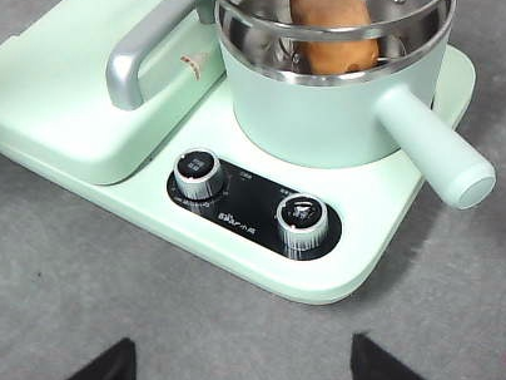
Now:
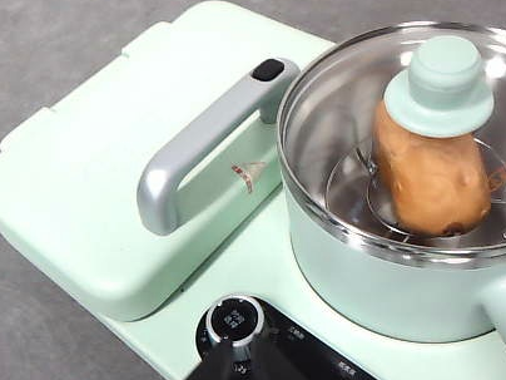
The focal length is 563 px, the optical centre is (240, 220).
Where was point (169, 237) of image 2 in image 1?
[136, 112]
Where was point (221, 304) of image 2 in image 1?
[184, 156]
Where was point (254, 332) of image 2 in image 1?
[212, 172]
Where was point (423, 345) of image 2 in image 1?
[343, 170]
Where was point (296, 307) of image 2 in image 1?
[243, 159]
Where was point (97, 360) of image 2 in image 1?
[84, 235]
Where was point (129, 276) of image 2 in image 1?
[108, 142]
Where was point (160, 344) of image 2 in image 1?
[137, 197]
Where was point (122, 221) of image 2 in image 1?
[95, 105]
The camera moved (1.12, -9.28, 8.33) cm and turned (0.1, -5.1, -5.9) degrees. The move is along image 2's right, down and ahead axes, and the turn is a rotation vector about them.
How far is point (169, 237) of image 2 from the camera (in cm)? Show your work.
In image 1: (136, 112)
Lens distortion: small
Without the rotation = (136, 112) rotated by (-0.1, 5.1, 5.9) degrees = (198, 107)
Parallax in y = 107 − 237 = -130 px
Pixels from centre = 107 − 220 = -113 px
Depth = (focal length × move down − pixels from centre × move ahead) ÷ parallax = (563 × (-9.28) − (-113) × 8.33) ÷ (-130) = (-5224.64 − (-941.29)) ÷ (-130) = -4283.35 ÷ (-130) = 32.9 cm
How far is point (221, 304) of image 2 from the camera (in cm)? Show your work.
In image 1: (184, 156)
Lens distortion: small
Without the rotation = (184, 156) rotated by (-0.1, 5.1, 5.9) degrees = (241, 154)
Parallax in y = 154 − 304 = -150 px
Pixels from centre = 154 − 220 = -66 px
Depth = (focal length × move down − pixels from centre × move ahead) ÷ parallax = (563 × (-9.28) − (-66) × 8.33) ÷ (-150) = (-5224.64 − (-549.78)) ÷ (-150) = -4674.86 ÷ (-150) = 31.2 cm
